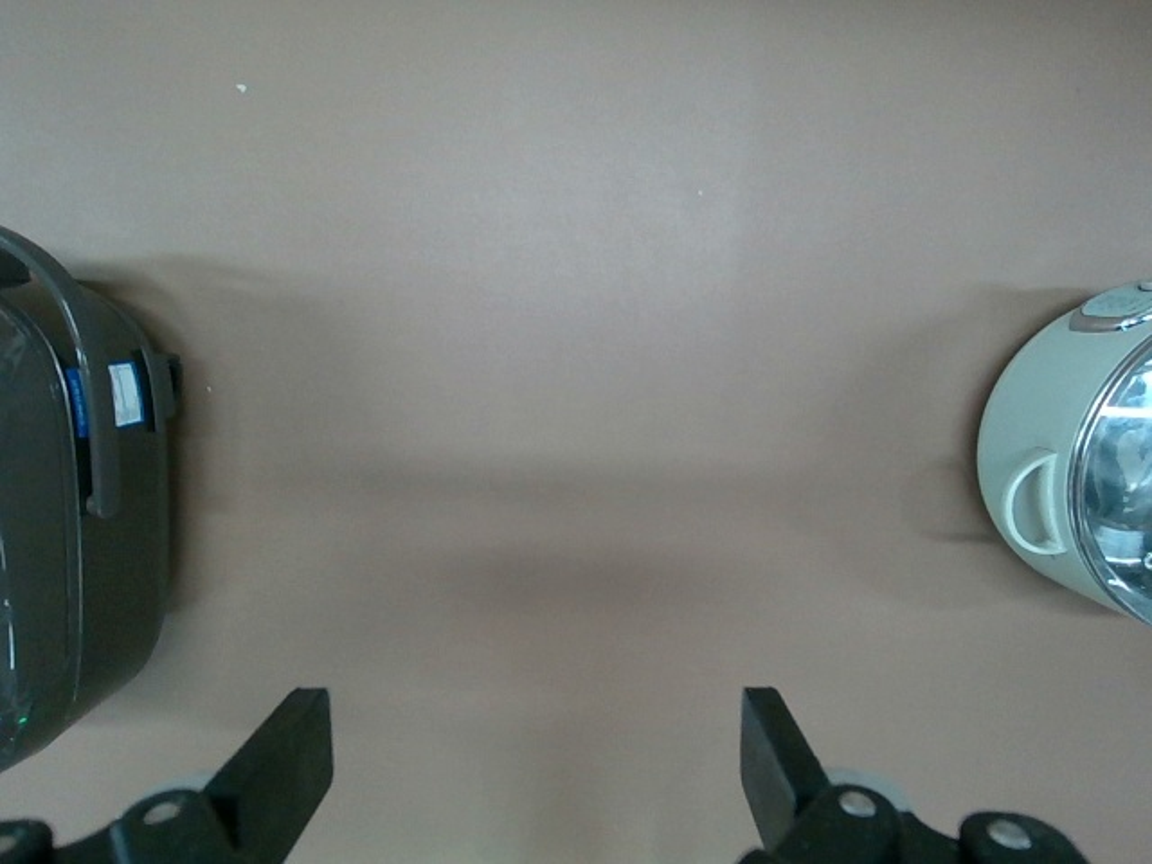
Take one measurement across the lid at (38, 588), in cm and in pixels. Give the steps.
Actual size ~ 26.9 cm
Opposite edges: (38, 333), (38, 735)
Apparent size = 735 - 333 = 402 px
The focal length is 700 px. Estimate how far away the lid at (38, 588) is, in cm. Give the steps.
Depth = focal length * actual size / apparent size = 700 * 26.9 / 402 = 46.8 cm
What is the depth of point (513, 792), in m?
0.642
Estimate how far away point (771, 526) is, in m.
0.597
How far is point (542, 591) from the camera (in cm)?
61.0
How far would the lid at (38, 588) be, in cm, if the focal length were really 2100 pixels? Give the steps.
Depth = focal length * actual size / apparent size = 2100 * 26.9 / 402 = 140.5 cm
